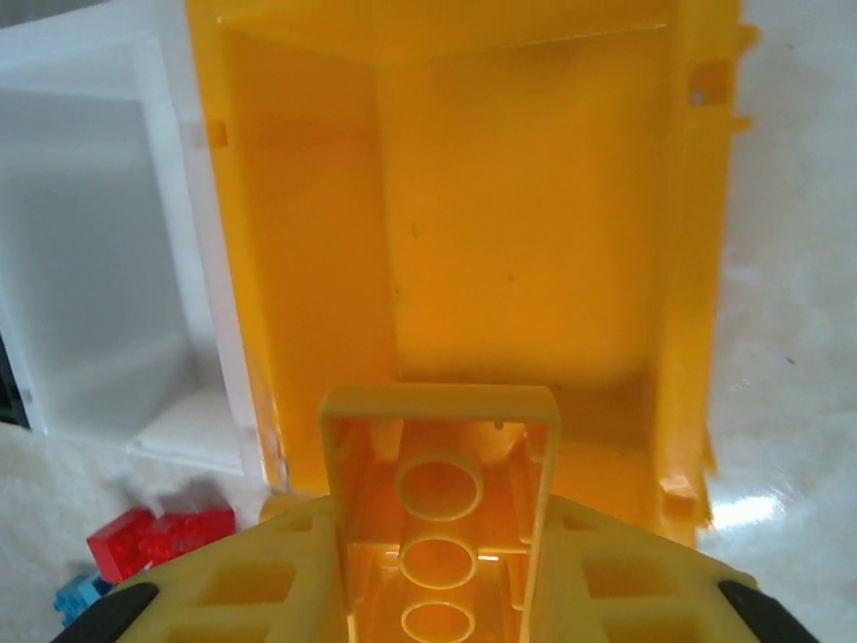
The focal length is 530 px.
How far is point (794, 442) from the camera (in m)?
0.177
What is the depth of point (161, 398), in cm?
27.3
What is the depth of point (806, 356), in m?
0.168
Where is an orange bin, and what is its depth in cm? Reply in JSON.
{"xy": [472, 190], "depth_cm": 19.1}
